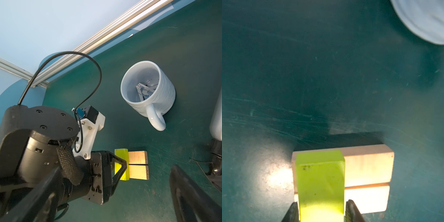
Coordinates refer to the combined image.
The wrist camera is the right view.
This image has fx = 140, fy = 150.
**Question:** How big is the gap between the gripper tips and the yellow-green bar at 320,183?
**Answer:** My estimate: 23 mm.

